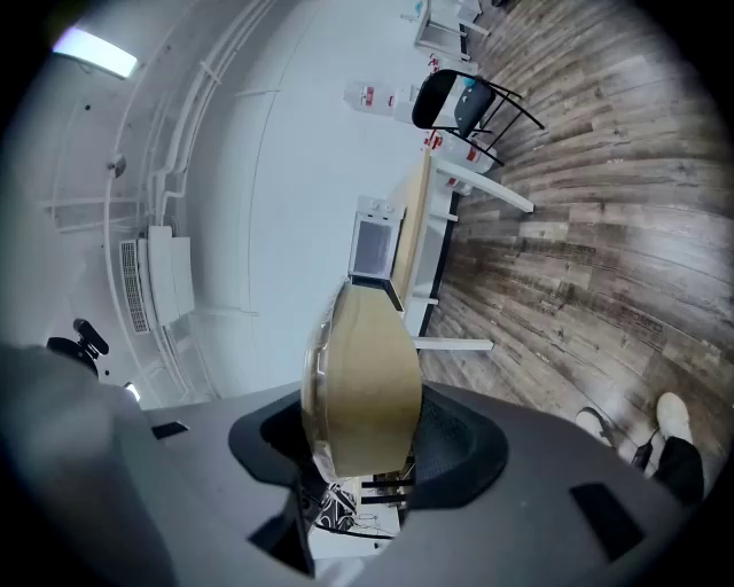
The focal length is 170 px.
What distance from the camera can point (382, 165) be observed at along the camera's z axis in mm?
1422

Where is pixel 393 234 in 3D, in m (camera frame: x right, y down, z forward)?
(0.130, -0.319, 0.874)

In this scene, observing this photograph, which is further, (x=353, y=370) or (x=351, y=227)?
(x=351, y=227)

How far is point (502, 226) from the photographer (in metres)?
0.969

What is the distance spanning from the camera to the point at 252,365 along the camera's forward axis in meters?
2.111

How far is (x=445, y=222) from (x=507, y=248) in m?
0.782

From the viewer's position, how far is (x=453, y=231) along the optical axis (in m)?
1.577

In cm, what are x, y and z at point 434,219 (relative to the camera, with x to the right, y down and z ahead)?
(63.8, -74.6, 156.8)

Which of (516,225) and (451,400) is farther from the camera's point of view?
(516,225)

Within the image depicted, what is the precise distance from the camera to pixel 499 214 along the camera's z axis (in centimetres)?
99.8

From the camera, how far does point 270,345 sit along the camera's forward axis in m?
2.010

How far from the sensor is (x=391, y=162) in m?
1.411

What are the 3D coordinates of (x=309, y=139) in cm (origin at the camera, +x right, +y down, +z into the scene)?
(-58.6, -153.1, 131.2)

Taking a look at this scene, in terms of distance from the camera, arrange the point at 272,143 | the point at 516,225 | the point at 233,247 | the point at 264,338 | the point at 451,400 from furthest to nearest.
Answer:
1. the point at 264,338
2. the point at 233,247
3. the point at 272,143
4. the point at 516,225
5. the point at 451,400

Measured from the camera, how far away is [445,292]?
1632 mm

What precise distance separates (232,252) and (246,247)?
21.3 centimetres

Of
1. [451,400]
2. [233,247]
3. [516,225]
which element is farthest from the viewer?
[233,247]

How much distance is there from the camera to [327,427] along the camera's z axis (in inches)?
2.60

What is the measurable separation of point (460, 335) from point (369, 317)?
1474 millimetres

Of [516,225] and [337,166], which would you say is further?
[337,166]

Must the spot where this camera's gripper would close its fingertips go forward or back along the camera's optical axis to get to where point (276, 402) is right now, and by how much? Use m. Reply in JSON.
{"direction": "back", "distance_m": 0.047}

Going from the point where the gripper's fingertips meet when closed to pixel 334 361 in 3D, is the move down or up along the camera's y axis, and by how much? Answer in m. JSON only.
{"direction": "up", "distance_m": 0.025}

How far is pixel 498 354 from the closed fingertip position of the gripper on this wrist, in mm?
1193

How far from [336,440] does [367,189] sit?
1.783m

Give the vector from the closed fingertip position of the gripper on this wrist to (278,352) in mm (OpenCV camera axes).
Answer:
(-1168, 687, 1934)

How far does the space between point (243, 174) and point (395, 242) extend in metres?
1.856

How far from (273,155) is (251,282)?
4.568ft
